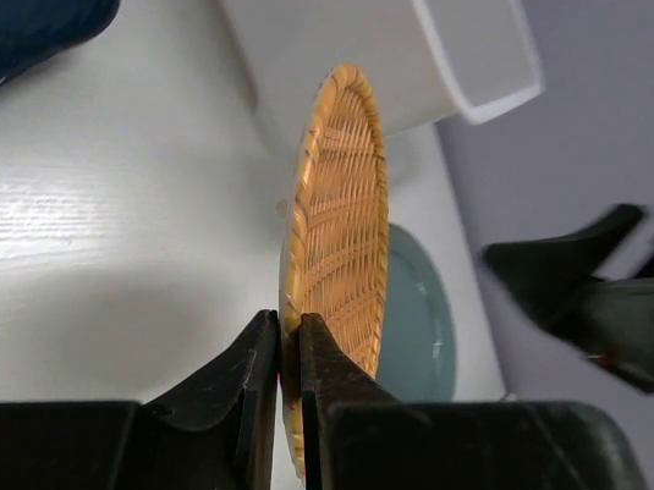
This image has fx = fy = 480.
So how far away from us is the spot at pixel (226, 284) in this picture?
Looks like 33.5 centimeters.
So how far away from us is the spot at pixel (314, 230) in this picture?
Looks like 17.7 centimeters.
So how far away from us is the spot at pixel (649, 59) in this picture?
Looks like 59.8 centimeters.
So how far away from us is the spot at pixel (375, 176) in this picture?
Looks like 22.4 centimeters.
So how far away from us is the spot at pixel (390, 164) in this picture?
Looks like 58.4 centimeters.
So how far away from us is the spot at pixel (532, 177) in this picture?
Looks like 68.2 centimeters.
